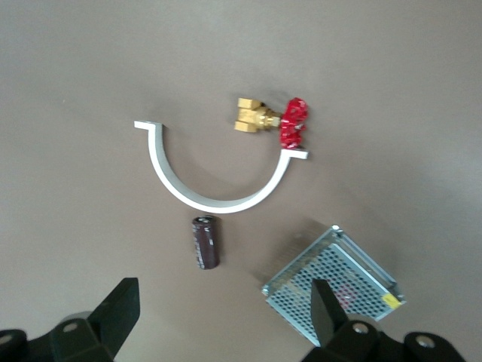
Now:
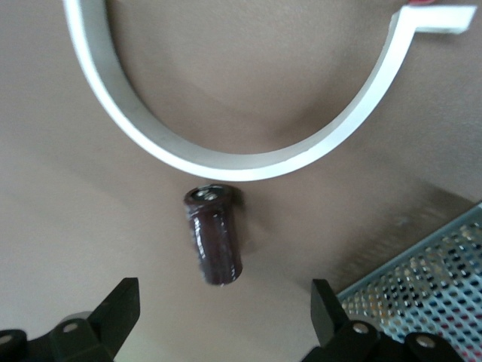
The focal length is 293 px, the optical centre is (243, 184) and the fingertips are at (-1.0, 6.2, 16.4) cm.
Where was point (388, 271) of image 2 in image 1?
[295, 264]
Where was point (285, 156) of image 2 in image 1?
[241, 202]
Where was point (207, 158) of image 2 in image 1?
[205, 201]
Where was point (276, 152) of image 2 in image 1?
[237, 200]
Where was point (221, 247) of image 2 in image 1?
[209, 247]
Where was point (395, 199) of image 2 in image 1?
[294, 224]
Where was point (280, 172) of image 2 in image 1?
[239, 209]
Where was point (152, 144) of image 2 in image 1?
[179, 193]
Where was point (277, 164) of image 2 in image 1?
[237, 205]
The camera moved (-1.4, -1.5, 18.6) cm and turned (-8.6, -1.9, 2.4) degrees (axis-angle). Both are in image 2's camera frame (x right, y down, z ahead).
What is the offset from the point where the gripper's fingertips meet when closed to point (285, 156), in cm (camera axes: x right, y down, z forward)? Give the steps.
Match in image 1: (241, 202)
Lens distortion: small
Without the rotation = (241, 202) rotated by (8.6, 1.9, -2.4) degrees = (251, 158)
Disparity in x = 251 - 285 = -34 px
Pixels from centre = 251 - 243 = 8 px
Depth = (focal length * move right - pixels from centre * move ahead) / disparity = (293 * (-1.4) - 8 * 18.6) / (-34) = (-410.2 - 148.8) / (-34) = -559 / (-34) = 16.4 cm
Right of the camera = (x - centre x) * depth / focal length = (285 - 243) * 16.4 / 293 = 2.4 cm
Down from the camera = (y - centre y) * depth / focal length = (156 - 184) * 16.4 / 293 = -1.6 cm
Offset = (right, down, depth) - fingertips = (2.4, -1.6, 16.4) - (-1.0, 6.2, 16.4) = (3.4, -7.8, 0.0) cm
Is that point where the fingertips would close? no
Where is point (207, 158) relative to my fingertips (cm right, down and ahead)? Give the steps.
Match in image 1: (205, 201)
Lens distortion: small
Without the rotation = (205, 201) rotated by (8.6, 1.9, -2.4) degrees = (215, 158)
Disparity in x = 215 - 207 = 8 px, too small to triangulate
Depth by eye: about 17.3 cm
Right of the camera = (x - centre x) * depth / focal length = (207 - 243) * 17.3 / 293 = -2.1 cm
Down from the camera = (y - centre y) * depth / focal length = (158 - 184) * 17.3 / 293 = -1.5 cm
Offset = (right, down, depth) - fingertips = (-2.1, -1.5, 17.3) - (-1.0, 6.2, 16.4) = (-1.1, -7.7, 0.9) cm
Is that point where the fingertips would close? no
